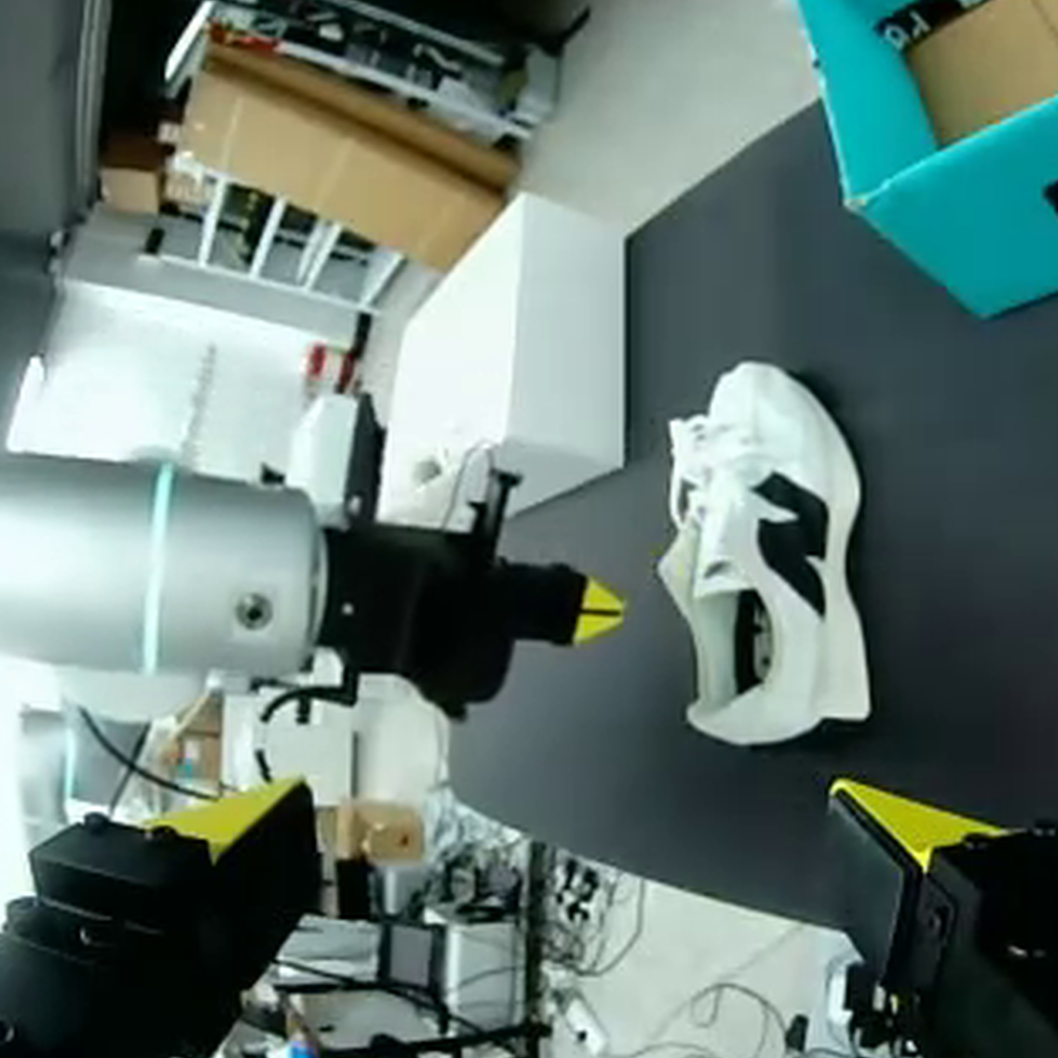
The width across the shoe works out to 13 cm.
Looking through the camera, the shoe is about 47 cm away.
